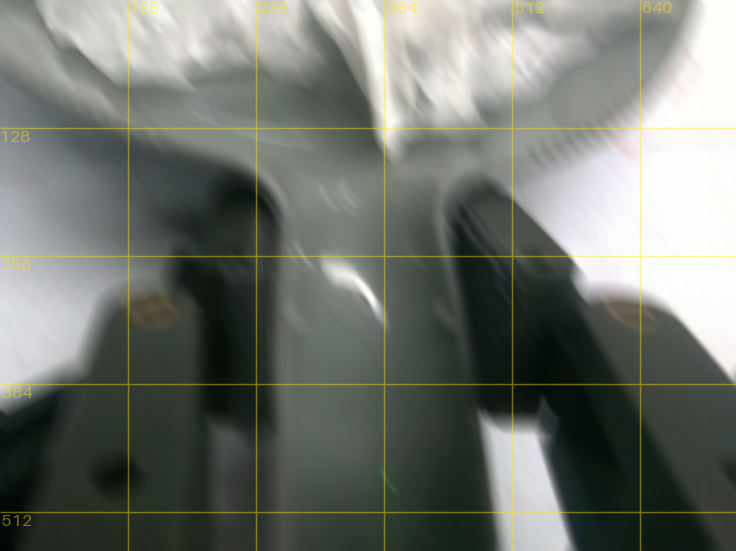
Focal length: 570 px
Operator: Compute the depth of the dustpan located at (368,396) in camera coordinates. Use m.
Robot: 0.083m.
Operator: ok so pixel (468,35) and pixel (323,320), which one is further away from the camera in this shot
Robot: Pixel (468,35).
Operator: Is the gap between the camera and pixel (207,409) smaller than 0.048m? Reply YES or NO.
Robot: NO.
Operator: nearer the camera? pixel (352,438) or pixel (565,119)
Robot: Pixel (352,438).
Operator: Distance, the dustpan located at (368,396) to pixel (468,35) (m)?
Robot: 0.074m.
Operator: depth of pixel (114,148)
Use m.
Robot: 0.110m.
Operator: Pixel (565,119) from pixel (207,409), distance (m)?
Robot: 0.082m.
